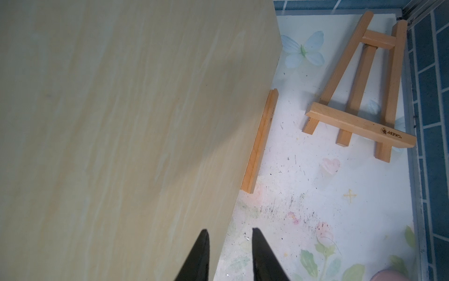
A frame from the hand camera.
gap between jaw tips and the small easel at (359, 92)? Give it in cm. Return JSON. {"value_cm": 41.1}
